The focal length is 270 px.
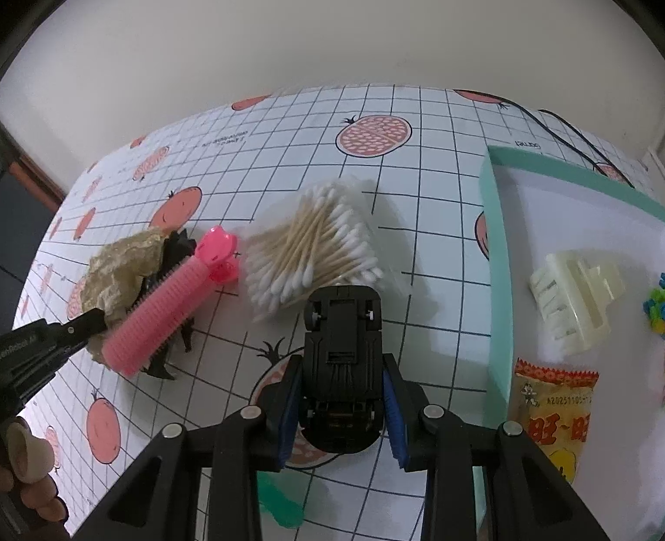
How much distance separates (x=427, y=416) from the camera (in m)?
0.067

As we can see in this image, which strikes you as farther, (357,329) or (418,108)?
(418,108)

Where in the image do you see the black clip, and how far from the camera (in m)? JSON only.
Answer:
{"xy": [175, 247], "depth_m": 0.168}

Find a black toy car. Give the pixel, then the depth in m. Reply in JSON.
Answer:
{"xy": [342, 334], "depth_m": 0.106}

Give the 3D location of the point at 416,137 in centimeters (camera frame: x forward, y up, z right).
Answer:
(19.8, 11.3, 6.9)

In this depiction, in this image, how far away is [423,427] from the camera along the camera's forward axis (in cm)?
6.6

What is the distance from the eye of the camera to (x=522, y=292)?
0.396 ft

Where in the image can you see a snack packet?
(555, 421)

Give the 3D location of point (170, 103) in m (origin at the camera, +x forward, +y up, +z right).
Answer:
(0.335, 0.298, -0.282)

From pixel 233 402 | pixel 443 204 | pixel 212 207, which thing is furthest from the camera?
pixel 212 207

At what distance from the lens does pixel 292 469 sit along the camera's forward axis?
10.8 centimetres

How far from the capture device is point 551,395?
7.8cm

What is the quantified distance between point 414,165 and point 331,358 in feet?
0.500

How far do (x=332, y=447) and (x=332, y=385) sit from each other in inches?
1.06

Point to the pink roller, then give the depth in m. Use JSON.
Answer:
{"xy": [160, 312], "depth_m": 0.124}

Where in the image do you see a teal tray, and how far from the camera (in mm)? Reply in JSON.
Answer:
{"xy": [497, 290], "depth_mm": 117}

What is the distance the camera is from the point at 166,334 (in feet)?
0.413

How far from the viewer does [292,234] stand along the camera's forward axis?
14.2 cm

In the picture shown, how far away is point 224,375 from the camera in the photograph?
0.139 m

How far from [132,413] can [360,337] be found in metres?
0.183

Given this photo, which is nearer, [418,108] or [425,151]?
[425,151]

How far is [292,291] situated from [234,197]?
12.3 centimetres
